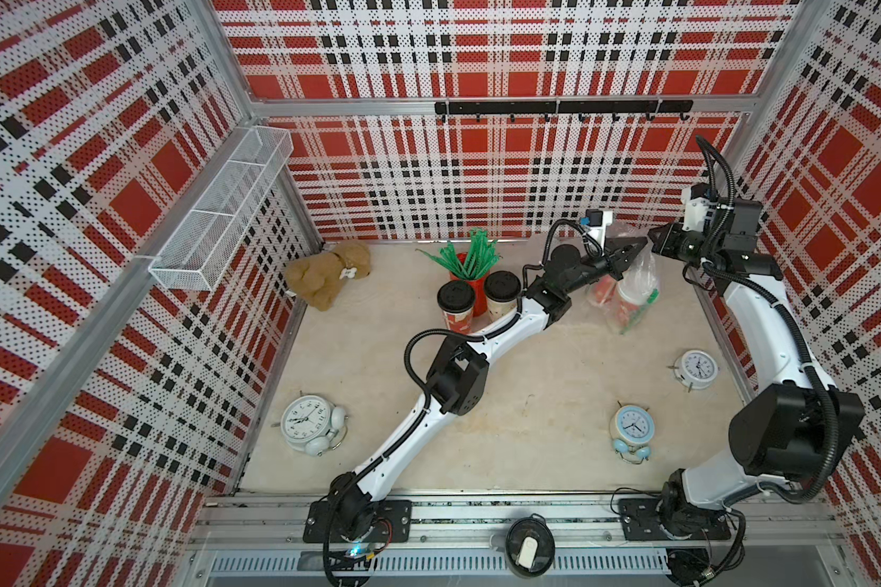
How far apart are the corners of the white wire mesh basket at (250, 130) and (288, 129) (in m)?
0.078
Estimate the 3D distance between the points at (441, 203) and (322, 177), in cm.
33.8
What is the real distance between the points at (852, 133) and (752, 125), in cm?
25.0
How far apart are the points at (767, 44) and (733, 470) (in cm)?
86.3
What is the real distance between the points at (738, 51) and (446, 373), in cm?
91.3
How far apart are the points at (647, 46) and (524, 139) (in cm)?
33.0
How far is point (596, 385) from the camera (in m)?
0.932
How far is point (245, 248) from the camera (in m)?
0.923
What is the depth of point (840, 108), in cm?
72.6
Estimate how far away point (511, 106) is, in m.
0.893
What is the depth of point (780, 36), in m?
0.816
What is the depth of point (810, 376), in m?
0.447
